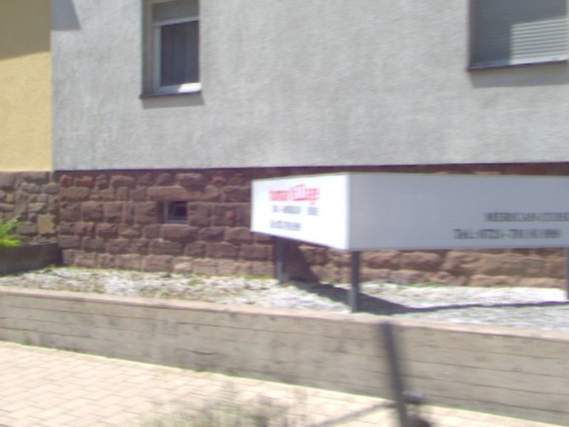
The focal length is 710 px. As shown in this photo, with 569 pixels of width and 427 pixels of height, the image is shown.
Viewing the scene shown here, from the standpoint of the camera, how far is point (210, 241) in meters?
9.09

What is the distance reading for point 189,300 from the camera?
7138 mm

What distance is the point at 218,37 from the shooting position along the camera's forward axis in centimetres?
893

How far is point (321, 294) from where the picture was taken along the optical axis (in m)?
7.20

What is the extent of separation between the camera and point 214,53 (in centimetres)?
891

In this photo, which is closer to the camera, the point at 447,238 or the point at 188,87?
the point at 447,238

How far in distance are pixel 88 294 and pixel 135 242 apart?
212 centimetres

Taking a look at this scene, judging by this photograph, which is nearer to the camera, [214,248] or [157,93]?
[214,248]

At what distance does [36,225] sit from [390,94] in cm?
572

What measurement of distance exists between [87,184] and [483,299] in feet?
19.1

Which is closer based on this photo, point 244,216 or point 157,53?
point 244,216

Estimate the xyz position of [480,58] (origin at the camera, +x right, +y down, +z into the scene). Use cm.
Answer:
(207, -158, 771)

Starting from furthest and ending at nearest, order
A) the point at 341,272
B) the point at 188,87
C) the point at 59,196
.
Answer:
the point at 59,196
the point at 188,87
the point at 341,272

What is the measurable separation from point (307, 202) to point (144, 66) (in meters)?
3.93

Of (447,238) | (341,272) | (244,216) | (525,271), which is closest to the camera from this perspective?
(447,238)

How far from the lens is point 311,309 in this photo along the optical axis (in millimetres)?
6286

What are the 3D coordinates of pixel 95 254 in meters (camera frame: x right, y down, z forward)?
(-2.69, 0.55, 9.93)

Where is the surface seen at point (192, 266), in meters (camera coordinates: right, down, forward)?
(-1.21, 0.67, 9.20)

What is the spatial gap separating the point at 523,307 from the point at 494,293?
84 cm

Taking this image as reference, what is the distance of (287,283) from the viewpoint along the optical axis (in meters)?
8.25

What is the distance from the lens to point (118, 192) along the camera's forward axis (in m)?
9.71

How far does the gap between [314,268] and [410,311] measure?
2501 millimetres

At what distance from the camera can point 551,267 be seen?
7.24 meters
